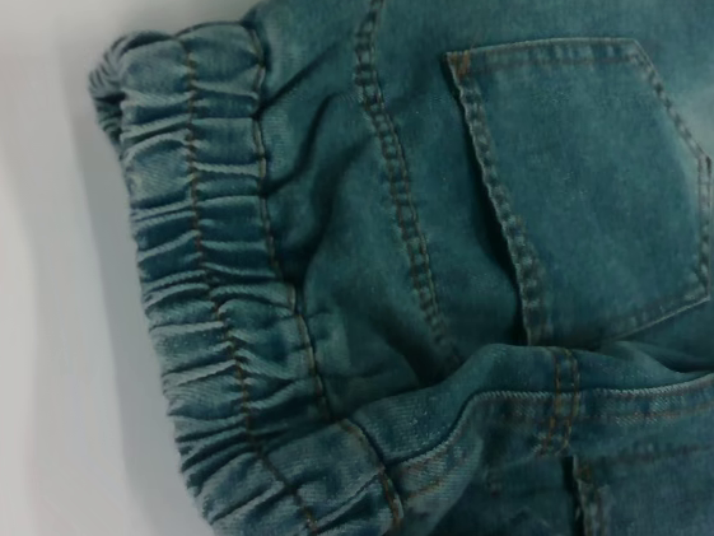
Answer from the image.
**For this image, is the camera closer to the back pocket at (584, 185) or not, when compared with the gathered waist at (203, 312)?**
no

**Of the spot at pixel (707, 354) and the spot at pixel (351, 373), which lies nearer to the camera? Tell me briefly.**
The spot at pixel (351, 373) is closest.

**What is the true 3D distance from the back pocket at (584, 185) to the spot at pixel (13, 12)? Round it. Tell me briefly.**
8 inches or so.

